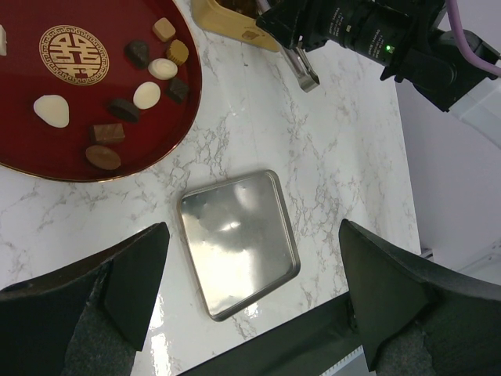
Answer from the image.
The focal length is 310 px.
Prompt: teleop check: sideways distance from claw to the red dish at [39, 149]?
a. right: 225mm b. left: 225mm
Response: b

Prompt: The gold round emblem: left or right of the hand?
a. left b. right
Response: a

Prompt: How far is the grey square tray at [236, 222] displaced sideways from the gripper fingers?
a. left: 27mm b. right: 27mm
Response: a

Prompt: from the fingertips, is the chocolate at [103, 133] under 570mm away
a. No b. Yes
Response: b

